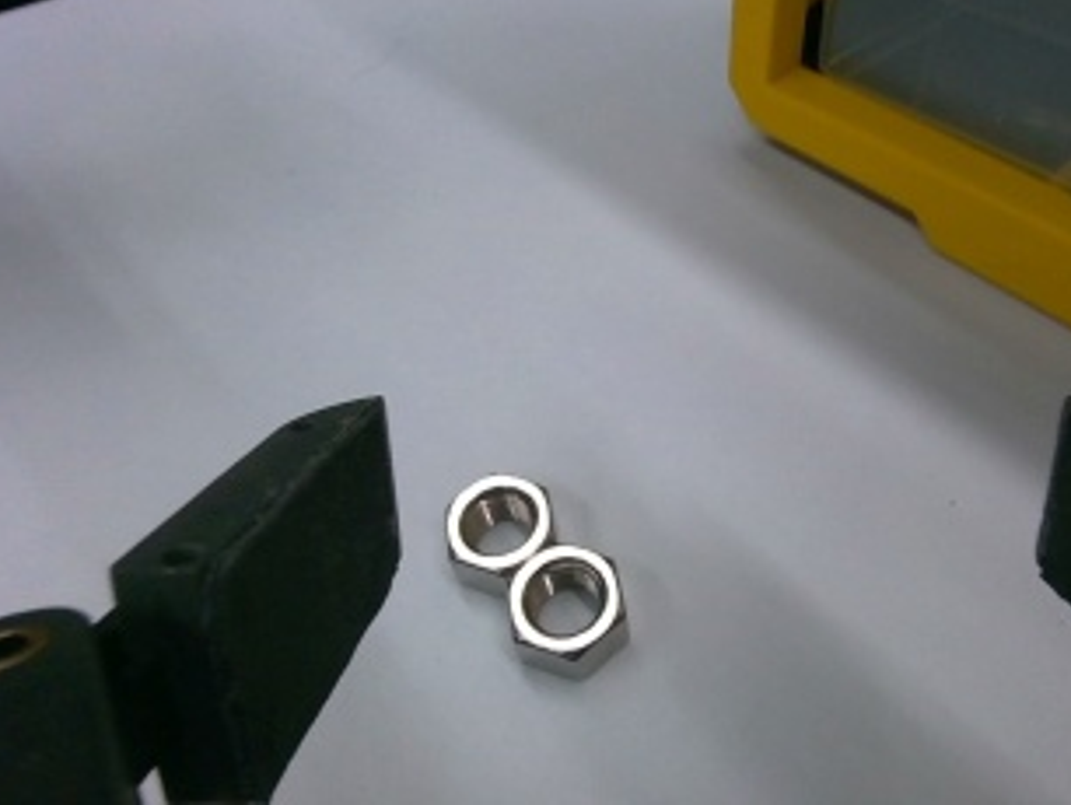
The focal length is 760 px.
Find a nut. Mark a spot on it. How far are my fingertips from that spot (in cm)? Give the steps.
Where the fingertips would meet: pixel (709, 428), depth ≈ 11.2 cm
Nut: pixel (565, 568), depth ≈ 14.3 cm
Ahead = object depth − fingertip depth = 14.3 − 11.2 = 3.1 cm
Right of the fingertips ≈ -2.5 cm
Down from the fingertips ≈ 2.8 cm
Distance = √(ahead² + right² + down²) = √(3.1² + (-2.5)² + 2.8²) = 4.9 cm
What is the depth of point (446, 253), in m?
0.213
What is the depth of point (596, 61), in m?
0.276
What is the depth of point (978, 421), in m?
0.171
